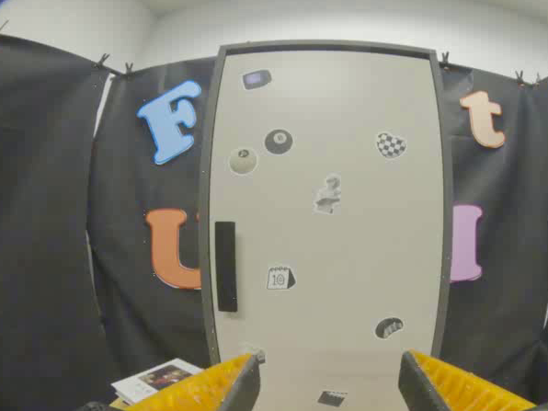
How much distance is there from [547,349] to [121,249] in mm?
1825

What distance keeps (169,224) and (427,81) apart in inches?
39.34

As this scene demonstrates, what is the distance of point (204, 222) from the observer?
1.494ft

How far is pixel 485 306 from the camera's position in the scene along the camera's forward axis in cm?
87.6

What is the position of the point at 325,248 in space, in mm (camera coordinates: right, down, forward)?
(76, 73, 430)

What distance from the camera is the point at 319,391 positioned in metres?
0.405

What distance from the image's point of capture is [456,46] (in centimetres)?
115.8

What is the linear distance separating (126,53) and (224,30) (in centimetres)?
68.2

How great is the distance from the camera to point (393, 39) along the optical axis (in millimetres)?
1240

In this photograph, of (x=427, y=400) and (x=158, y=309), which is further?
(x=158, y=309)

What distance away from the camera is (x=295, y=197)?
44.4 centimetres

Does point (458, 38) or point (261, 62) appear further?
point (458, 38)

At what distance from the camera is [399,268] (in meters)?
0.410

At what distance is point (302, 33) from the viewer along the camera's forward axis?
1.365 meters

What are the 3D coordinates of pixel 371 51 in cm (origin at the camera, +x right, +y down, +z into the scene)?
(16.1, -33.0, 45.0)

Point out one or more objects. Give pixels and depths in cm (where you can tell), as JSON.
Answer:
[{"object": "glossy printed booklet", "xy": [155, 378]}, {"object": "slim black rectangular handle", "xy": [224, 266], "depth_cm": 43.7}, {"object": "shoe cabinet", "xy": [330, 245], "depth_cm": 42.9}]

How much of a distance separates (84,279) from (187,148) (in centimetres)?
76.1

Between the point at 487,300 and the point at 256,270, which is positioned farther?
the point at 487,300
